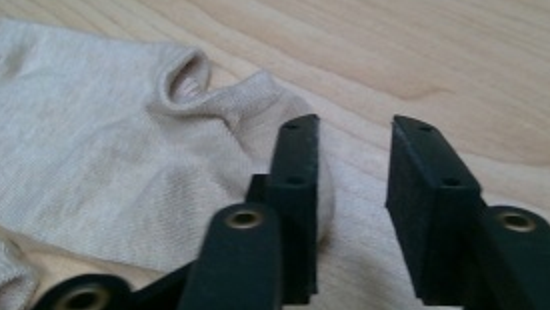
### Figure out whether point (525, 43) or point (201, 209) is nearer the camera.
point (201, 209)

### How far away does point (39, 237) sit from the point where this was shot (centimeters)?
The depth is 13.9 cm.

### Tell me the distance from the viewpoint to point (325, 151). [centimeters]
It's about 14.6 cm away.

